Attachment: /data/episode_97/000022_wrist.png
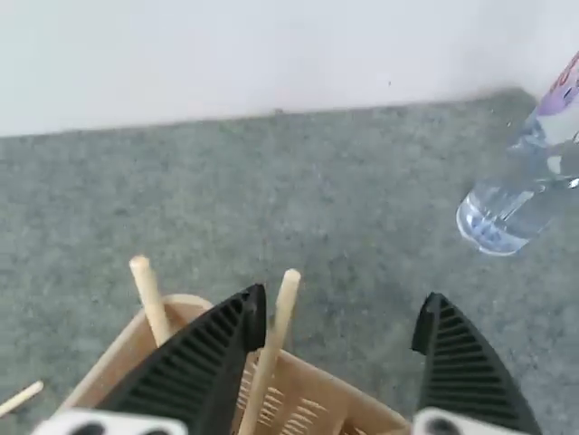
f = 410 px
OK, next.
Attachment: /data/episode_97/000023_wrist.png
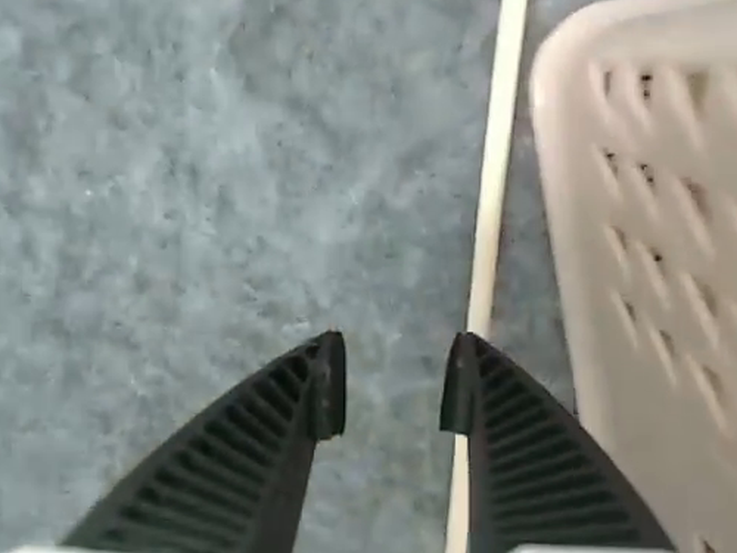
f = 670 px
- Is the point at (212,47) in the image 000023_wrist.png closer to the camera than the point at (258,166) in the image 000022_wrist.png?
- yes
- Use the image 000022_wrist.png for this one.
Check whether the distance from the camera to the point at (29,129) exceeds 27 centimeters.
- yes
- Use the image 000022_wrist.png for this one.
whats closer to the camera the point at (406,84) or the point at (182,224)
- the point at (182,224)
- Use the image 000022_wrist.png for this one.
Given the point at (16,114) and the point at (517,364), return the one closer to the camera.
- the point at (517,364)
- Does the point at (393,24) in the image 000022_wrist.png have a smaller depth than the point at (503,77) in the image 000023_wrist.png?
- no
